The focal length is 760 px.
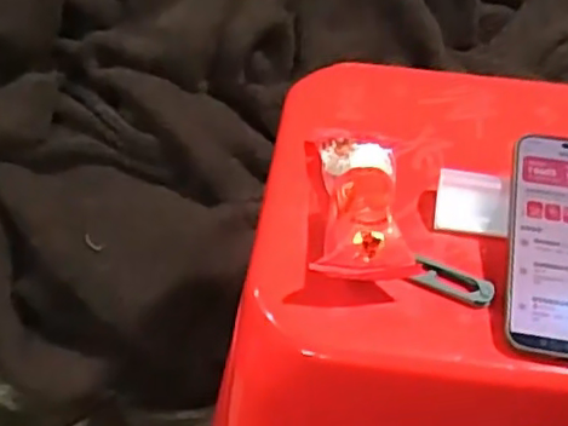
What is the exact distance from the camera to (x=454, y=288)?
0.481 m

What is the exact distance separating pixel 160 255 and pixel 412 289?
44.5 cm

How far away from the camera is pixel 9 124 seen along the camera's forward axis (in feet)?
2.904

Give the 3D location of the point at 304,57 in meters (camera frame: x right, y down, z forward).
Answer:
(0.026, -0.192, 0.937)

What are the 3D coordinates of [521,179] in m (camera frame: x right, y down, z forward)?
(0.161, -0.023, 0.507)

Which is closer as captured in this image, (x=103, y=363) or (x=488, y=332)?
(x=488, y=332)

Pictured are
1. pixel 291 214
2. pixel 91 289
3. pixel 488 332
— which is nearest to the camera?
pixel 488 332

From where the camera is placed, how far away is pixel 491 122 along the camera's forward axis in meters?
0.610

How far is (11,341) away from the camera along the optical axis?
0.883m

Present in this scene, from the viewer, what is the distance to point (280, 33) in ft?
2.866

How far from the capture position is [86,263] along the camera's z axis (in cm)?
85.5

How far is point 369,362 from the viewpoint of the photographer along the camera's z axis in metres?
0.473

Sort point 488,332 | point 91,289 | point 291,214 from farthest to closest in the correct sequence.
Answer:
point 91,289
point 291,214
point 488,332

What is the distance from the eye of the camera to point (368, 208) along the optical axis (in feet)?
1.566

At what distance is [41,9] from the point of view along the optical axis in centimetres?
89.4

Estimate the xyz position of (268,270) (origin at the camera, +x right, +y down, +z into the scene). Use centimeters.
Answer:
(-1.0, 3.8, 49.6)

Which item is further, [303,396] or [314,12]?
[314,12]

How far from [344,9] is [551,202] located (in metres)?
0.500

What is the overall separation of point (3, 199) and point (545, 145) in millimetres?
622

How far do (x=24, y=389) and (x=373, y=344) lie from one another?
1.796 ft

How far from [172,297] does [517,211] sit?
1.568 ft

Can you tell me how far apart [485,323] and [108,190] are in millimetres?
539

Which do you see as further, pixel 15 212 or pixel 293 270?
pixel 15 212
